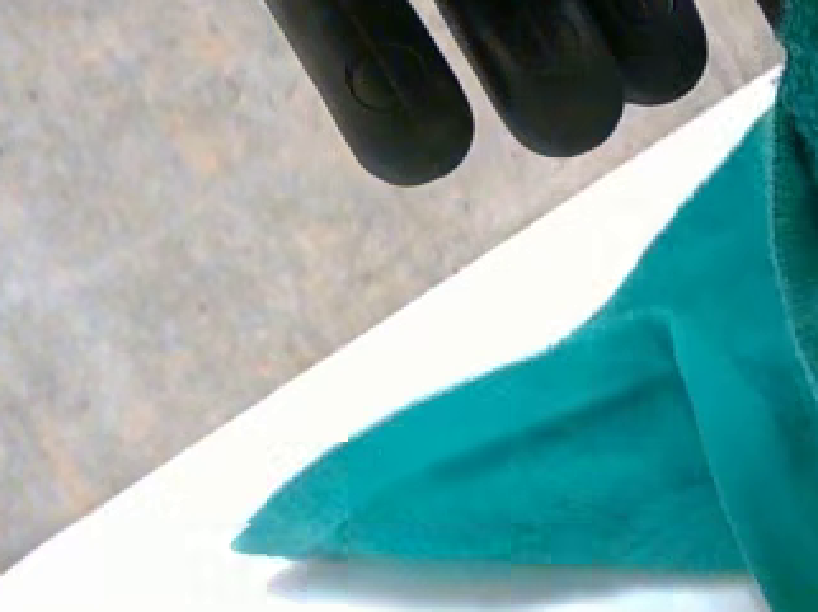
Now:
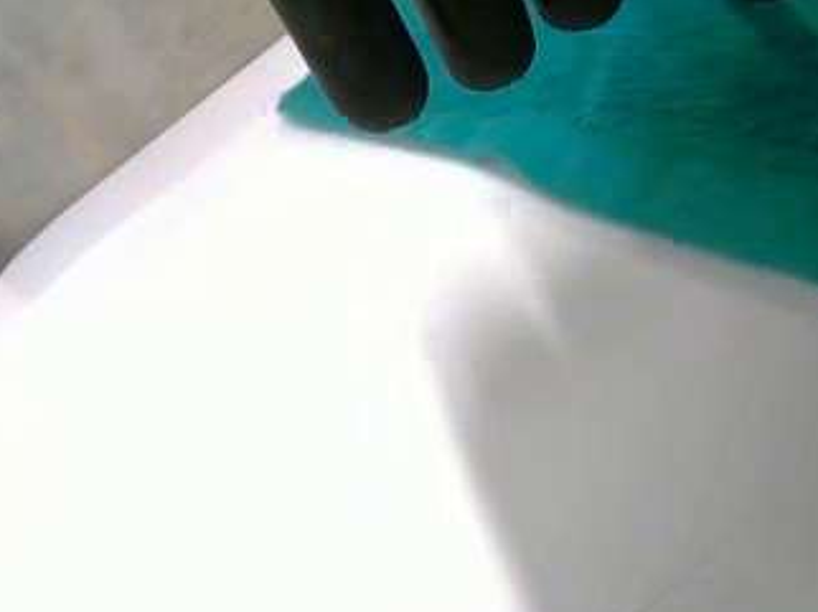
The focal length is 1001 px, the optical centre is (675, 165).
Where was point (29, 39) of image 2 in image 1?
[40, 376]
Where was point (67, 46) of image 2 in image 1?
[75, 385]
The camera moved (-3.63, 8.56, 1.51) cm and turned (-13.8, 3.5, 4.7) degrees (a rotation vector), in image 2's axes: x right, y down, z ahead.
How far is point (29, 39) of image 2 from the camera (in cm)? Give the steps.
Same point in image 1: (40, 376)
Lens distortion: too large to triangulate
Depth by eye ≈ 54.5 cm
